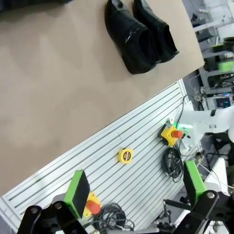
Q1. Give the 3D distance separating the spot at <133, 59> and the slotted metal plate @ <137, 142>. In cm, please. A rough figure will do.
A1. 37

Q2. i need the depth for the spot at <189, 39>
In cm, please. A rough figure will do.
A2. 79

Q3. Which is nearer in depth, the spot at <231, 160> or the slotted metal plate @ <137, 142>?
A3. slotted metal plate @ <137, 142>

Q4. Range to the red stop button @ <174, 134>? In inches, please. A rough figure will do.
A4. 31

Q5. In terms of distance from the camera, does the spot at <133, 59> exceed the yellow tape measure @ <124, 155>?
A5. no

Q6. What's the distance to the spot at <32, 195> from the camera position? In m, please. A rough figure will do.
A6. 0.49

